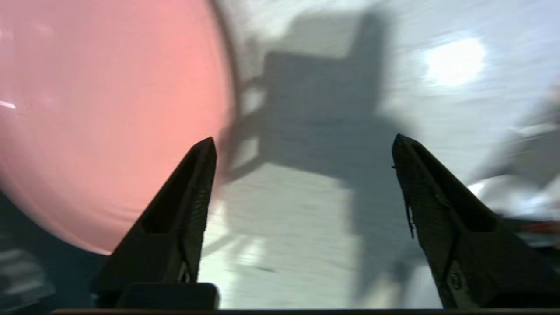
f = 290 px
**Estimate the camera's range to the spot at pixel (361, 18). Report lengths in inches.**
5.4 in, roughly.

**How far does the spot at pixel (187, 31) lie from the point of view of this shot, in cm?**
Roughly 16.0 cm.

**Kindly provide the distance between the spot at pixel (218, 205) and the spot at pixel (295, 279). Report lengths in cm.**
Somewhere around 7.5 cm.

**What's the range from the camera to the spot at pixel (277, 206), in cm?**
The spot at pixel (277, 206) sits about 18.7 cm away.

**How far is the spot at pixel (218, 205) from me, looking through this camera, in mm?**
About 199 mm from the camera.

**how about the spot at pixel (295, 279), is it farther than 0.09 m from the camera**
Yes.

